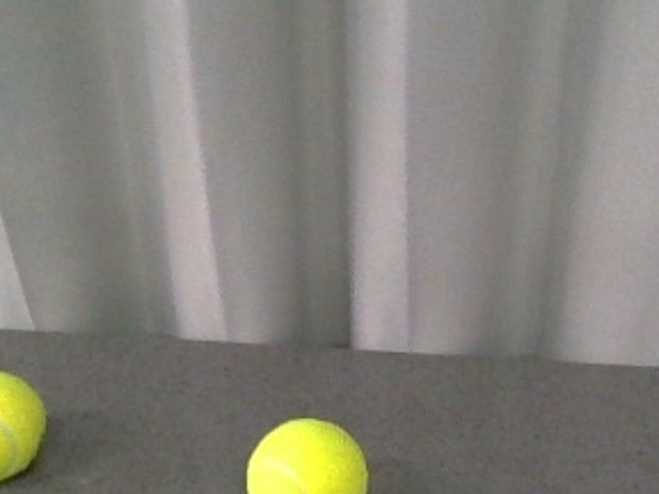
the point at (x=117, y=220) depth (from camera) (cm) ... 74.6
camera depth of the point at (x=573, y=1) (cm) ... 60.9
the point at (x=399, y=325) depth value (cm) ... 69.7
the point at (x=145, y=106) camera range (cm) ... 68.0
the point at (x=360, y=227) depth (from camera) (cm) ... 67.7
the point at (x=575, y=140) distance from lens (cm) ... 64.4
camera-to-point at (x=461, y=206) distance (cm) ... 66.2
